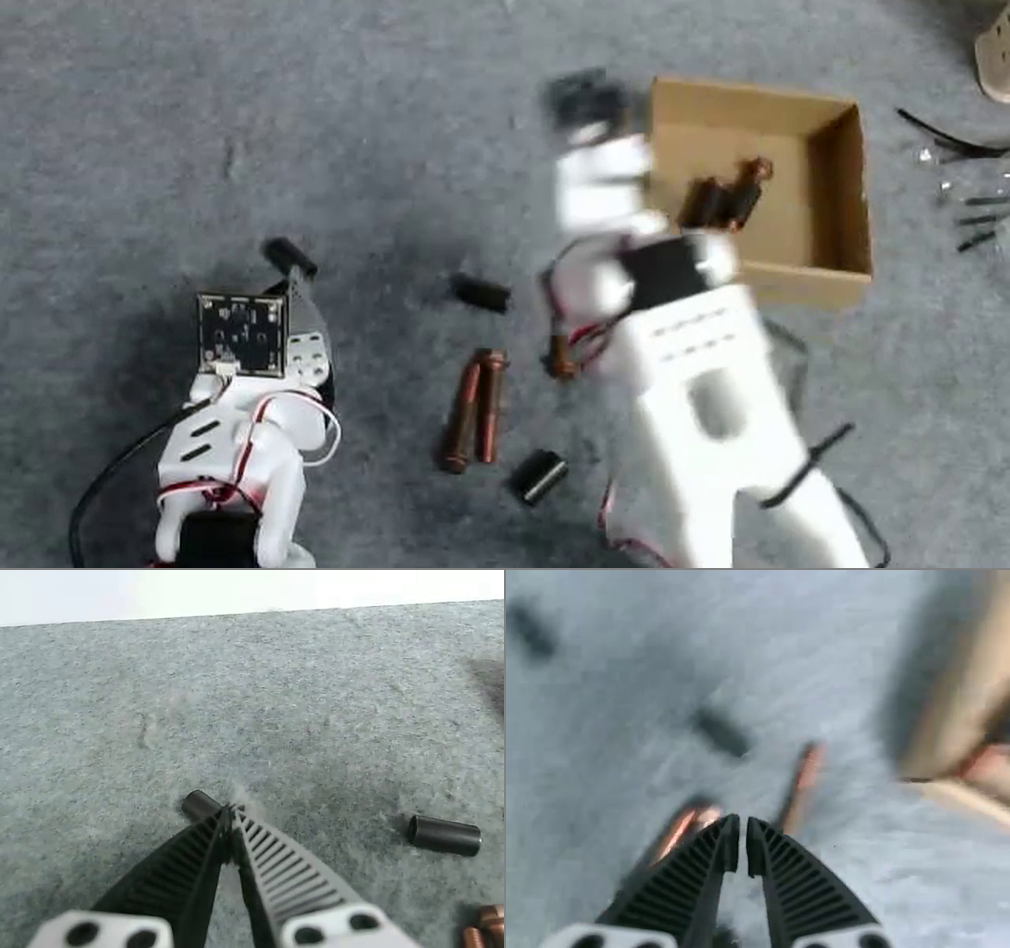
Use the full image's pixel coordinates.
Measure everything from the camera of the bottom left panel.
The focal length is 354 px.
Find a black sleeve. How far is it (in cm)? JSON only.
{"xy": [201, 804], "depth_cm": 21.4}
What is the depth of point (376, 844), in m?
0.206
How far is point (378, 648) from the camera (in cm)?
35.1
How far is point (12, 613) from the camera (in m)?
0.412
